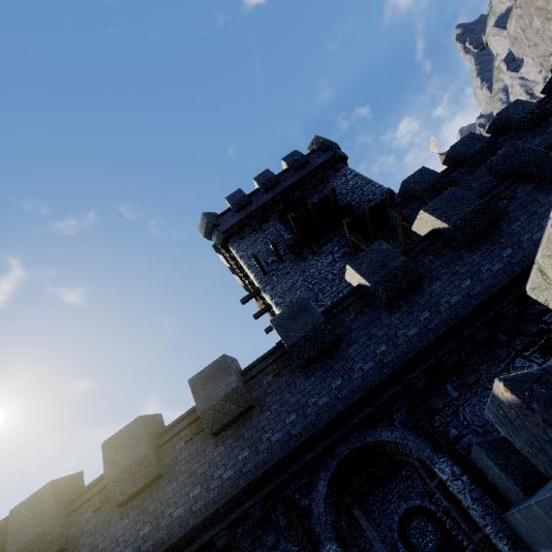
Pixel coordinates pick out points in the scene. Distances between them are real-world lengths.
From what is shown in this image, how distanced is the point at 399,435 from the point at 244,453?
3.89 m

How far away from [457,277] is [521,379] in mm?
6431

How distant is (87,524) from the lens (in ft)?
29.0

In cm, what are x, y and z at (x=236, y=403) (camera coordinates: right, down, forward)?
(-107, 349, 894)

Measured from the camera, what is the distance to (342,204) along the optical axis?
20.6m

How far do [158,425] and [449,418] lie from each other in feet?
27.1

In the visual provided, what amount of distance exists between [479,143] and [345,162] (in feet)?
31.5

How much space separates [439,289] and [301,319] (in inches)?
157

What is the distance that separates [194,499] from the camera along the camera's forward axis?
8165 mm

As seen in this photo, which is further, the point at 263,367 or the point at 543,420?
the point at 263,367

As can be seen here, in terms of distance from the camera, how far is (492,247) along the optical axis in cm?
931

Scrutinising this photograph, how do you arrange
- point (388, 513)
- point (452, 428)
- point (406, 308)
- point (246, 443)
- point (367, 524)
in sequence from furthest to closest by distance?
point (388, 513)
point (367, 524)
point (406, 308)
point (246, 443)
point (452, 428)

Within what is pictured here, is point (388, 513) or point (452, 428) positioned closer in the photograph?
point (452, 428)

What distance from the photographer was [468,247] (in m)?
9.60

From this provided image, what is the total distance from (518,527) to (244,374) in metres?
6.93

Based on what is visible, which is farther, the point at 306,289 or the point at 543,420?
the point at 306,289

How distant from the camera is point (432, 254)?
984 cm

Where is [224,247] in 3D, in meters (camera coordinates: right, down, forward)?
(-3.45, -1.90, 22.77)

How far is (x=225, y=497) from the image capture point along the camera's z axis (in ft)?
25.8

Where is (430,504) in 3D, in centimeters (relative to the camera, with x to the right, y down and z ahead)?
(986, 1460, 2030)

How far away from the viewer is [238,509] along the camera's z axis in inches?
305

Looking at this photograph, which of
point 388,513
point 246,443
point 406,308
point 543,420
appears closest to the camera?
point 543,420

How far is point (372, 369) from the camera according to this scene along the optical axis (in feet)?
27.8
